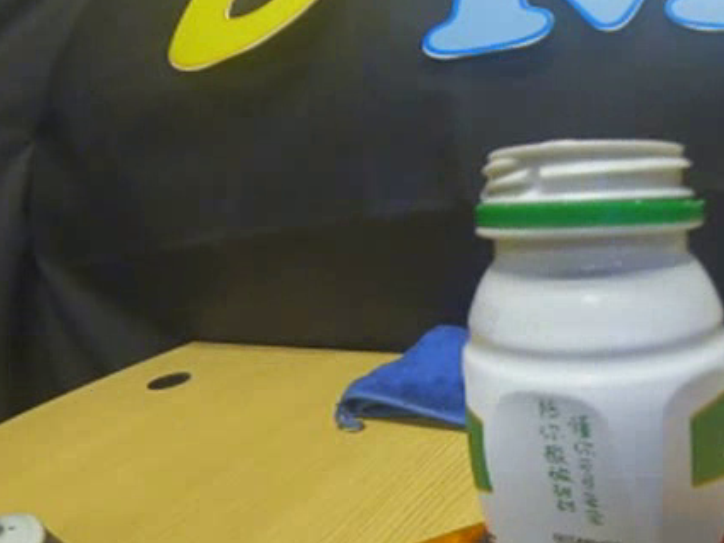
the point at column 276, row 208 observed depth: 65.9cm
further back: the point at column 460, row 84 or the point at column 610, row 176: The point at column 460, row 84
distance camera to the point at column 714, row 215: 39.6cm
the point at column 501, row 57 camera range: 47.4cm
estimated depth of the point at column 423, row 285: 57.0cm
